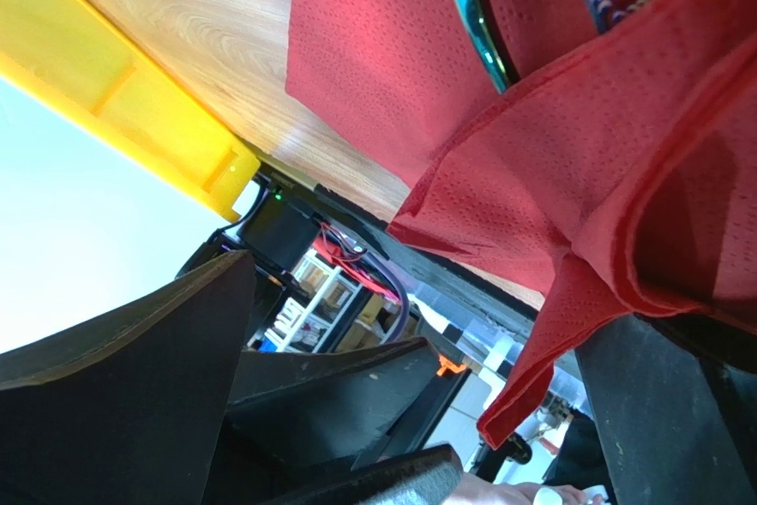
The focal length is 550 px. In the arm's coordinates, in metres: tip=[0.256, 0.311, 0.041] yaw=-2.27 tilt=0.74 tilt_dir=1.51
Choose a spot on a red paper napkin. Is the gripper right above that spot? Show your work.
Red paper napkin: at (647, 184)
Spot straight below the gripper: (440, 217)
Gap right in the image ≈ 0.028 m
Gap up in the image ≈ 0.075 m
Image right, in the arm's axes = (cos(yaw), sin(yaw)) = (cos(-2.27), sin(-2.27)) = (-0.644, -0.765)
Image up, in the arm's axes = (-sin(yaw), cos(yaw)) = (0.765, -0.644)
Move = gap right × image right + gap up × image up = 0.028 × (-0.644, -0.765) + 0.075 × (0.765, -0.644) = (0.039, -0.070) m
New position = tip + move = (0.256, 0.311) + (0.039, -0.070) = (0.295, 0.241) m
Length of the move = √(0.039² + (-0.070)²) = 0.080 m
Lined up (within 0.02 m)? 0.080 ≥ 0.02, so no
